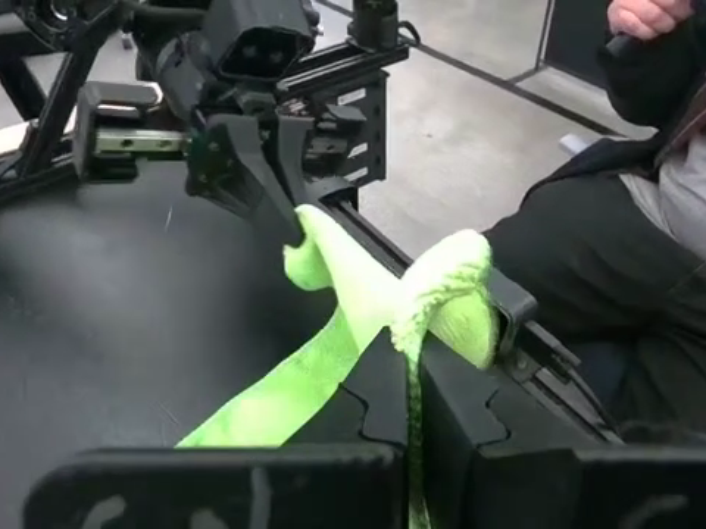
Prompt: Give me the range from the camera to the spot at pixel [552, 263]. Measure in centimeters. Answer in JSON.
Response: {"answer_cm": 72.9}

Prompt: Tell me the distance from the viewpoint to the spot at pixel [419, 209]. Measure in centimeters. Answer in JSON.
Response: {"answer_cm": 175.4}

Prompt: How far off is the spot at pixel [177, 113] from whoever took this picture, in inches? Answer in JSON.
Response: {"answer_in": 10.8}

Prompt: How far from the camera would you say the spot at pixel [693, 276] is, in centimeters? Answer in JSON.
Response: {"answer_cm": 62.8}

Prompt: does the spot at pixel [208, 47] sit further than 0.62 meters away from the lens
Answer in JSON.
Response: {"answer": false}

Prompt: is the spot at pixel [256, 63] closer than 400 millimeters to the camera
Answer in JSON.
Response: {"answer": true}

